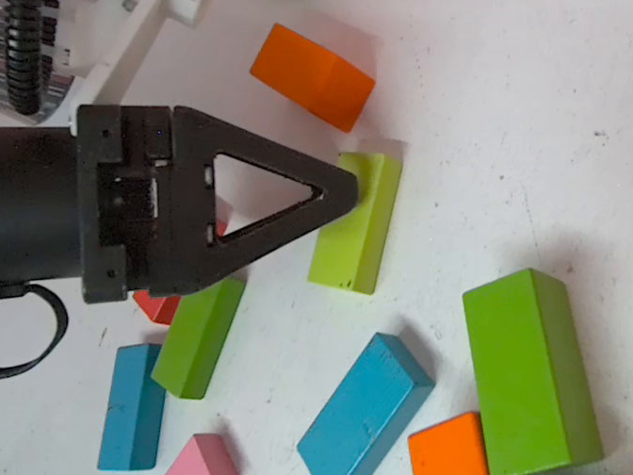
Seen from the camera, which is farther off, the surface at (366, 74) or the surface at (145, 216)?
the surface at (366, 74)
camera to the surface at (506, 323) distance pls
8.3 in
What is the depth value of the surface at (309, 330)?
12.6 in
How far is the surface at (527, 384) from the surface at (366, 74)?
7.0 in
